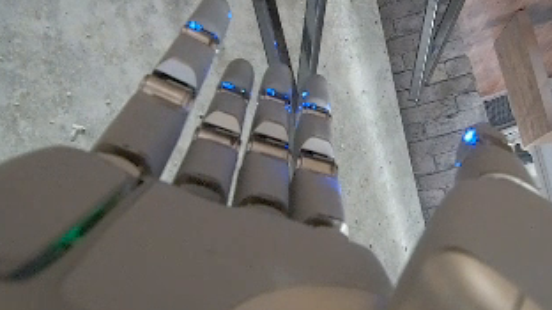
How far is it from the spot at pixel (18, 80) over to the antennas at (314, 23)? 0.212 m
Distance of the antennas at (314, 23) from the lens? 0.288 m
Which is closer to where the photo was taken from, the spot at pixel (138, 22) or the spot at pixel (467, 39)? The spot at pixel (138, 22)
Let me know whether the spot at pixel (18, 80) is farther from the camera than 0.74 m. No
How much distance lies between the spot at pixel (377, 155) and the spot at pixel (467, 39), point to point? 0.222 m
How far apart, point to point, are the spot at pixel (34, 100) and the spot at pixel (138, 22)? 0.107 m
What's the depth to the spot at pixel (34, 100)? 0.312 m
